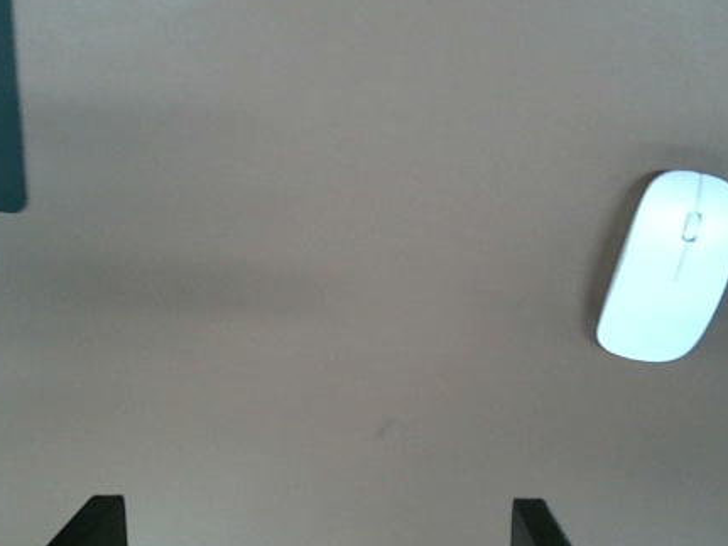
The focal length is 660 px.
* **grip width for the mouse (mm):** 59
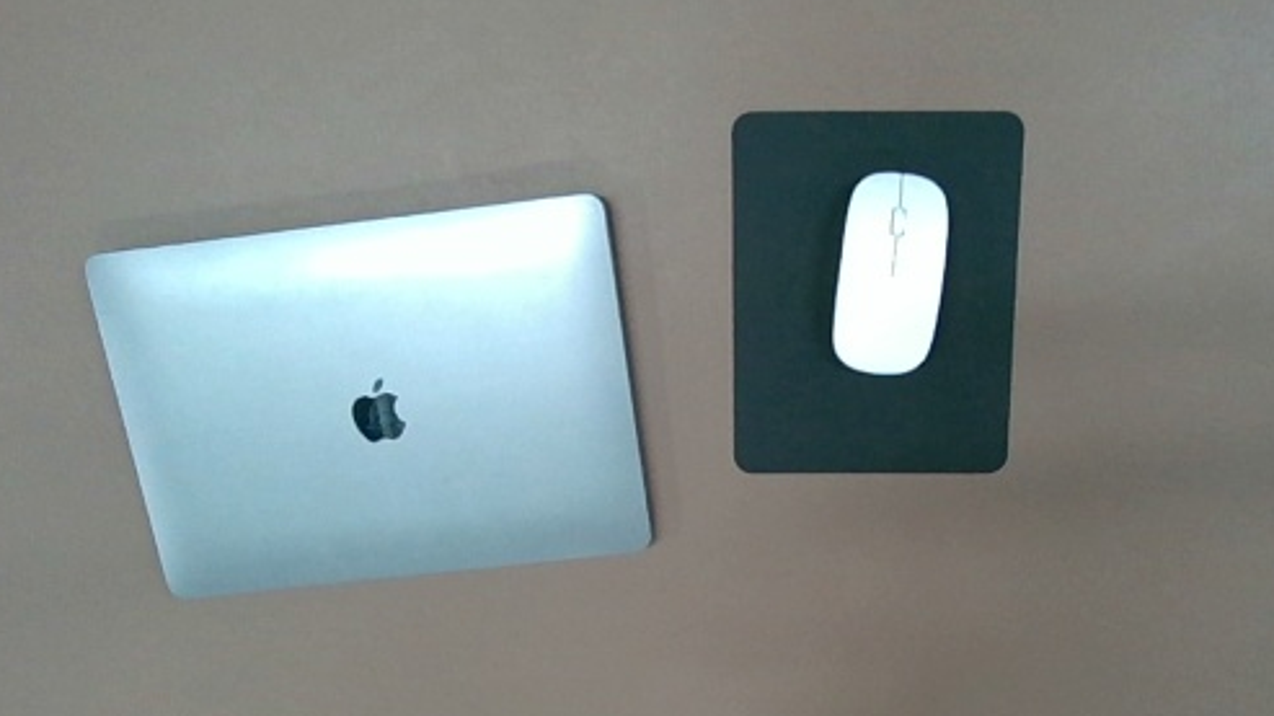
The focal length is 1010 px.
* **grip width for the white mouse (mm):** 57
